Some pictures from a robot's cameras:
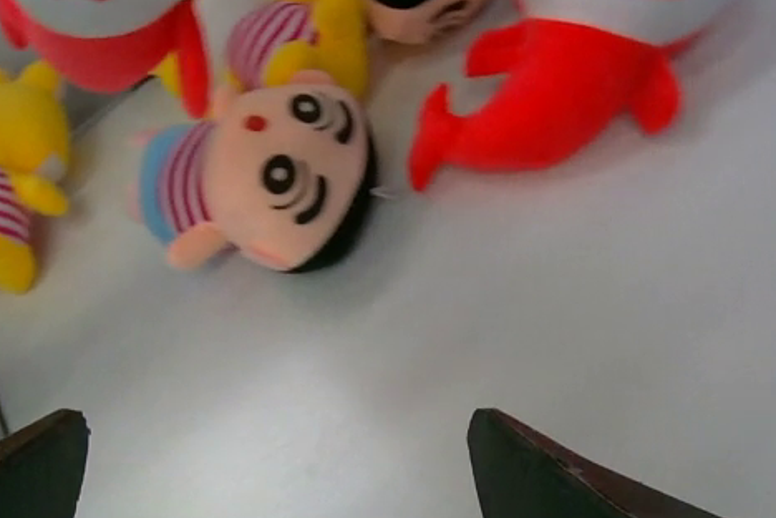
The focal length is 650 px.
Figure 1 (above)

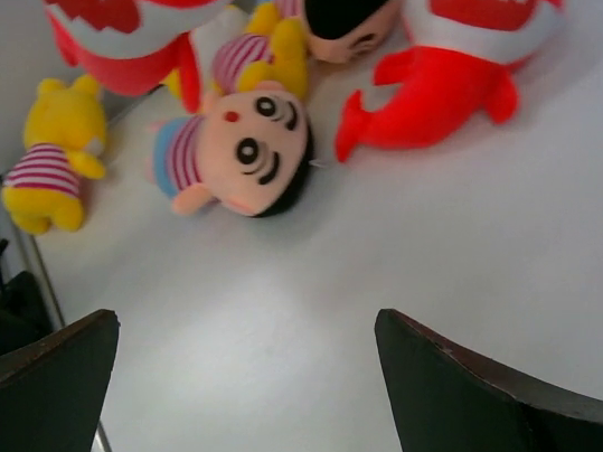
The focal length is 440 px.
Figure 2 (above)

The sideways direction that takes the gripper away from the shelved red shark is left.
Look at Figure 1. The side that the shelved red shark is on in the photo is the right.
